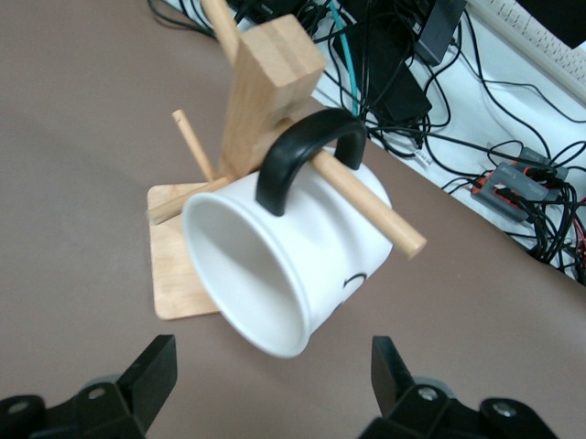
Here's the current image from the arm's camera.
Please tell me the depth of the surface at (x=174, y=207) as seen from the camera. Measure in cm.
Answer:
The depth is 22 cm.
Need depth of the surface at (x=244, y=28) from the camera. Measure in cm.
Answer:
55 cm.
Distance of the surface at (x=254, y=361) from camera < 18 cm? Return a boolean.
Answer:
False
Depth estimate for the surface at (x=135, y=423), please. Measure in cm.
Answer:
Around 9 cm.
